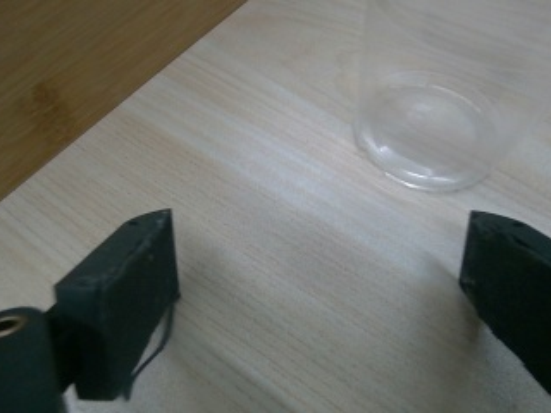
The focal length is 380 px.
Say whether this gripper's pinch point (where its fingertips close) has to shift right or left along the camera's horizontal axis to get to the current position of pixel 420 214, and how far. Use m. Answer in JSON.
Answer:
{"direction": "right", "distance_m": 0.032}

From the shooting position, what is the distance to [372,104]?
111mm

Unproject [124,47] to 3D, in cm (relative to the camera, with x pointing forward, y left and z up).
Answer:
(12.7, 5.1, 5.4)

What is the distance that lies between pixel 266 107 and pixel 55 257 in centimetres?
8.2

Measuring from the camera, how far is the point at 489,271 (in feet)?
0.254

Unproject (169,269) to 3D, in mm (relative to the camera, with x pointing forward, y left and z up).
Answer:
(84, 24, -14)

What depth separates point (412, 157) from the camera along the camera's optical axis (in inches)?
4.39

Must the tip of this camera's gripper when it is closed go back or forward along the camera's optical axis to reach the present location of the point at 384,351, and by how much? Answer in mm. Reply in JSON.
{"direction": "back", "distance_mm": 20}

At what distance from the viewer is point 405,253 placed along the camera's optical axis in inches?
4.13

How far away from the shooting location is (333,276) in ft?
0.337

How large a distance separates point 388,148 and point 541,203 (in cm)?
5.0

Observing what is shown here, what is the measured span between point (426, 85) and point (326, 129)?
42 millimetres

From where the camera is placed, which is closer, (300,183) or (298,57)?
(300,183)

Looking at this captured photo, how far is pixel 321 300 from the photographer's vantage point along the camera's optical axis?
9.9cm

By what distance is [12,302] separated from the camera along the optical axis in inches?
4.05

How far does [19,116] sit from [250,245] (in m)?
0.077

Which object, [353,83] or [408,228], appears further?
[353,83]

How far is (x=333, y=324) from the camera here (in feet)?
0.314

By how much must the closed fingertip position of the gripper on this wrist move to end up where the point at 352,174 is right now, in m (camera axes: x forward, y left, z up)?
(0.008, -0.013, 0.017)

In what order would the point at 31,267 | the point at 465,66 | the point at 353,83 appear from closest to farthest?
the point at 465,66
the point at 31,267
the point at 353,83

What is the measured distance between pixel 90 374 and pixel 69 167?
8.4cm

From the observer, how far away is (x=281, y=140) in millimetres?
127

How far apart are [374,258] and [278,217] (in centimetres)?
3.1

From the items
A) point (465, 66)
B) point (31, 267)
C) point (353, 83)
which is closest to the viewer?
point (465, 66)

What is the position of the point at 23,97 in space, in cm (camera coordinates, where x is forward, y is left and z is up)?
(10.8, 7.2, 3.1)

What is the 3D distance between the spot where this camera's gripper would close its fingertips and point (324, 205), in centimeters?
0.8

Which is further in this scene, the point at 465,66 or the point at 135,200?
the point at 135,200
